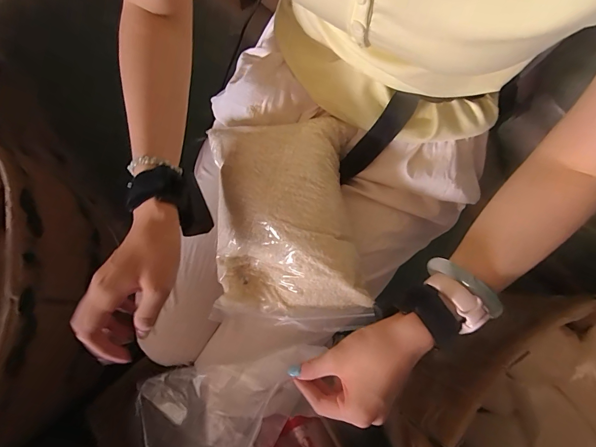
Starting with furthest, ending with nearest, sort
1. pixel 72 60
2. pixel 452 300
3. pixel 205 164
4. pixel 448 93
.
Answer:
pixel 72 60
pixel 205 164
pixel 448 93
pixel 452 300

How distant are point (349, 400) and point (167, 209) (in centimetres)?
23.6

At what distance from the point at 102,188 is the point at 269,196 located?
1.428m

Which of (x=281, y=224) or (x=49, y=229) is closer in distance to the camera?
(x=281, y=224)

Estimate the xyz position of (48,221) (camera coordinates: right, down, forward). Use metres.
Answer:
(-0.391, -0.003, 0.529)

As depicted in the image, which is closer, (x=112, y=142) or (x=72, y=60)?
(x=72, y=60)

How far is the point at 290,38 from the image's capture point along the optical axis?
1.402 ft

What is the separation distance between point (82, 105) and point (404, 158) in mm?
1435

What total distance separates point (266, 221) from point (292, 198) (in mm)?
39

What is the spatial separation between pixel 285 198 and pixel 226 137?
0.118 meters

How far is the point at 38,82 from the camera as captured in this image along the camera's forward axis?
108.8cm

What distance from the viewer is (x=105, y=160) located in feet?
5.105

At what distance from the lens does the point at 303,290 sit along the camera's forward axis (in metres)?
0.402

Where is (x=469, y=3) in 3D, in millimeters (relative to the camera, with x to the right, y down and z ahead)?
(93, -119, 192)

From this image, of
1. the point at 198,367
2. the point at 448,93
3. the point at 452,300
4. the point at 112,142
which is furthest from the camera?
the point at 112,142

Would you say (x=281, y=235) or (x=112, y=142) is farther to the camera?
(x=112, y=142)

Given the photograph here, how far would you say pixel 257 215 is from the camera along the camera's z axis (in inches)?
15.24

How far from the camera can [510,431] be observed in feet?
2.739

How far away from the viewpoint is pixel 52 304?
0.495m

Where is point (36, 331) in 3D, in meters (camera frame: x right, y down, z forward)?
(-0.362, 0.149, 0.466)

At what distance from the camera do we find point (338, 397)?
1.030ft

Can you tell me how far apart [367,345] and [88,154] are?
1.529 m

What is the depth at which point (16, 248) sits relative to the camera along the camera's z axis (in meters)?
0.453
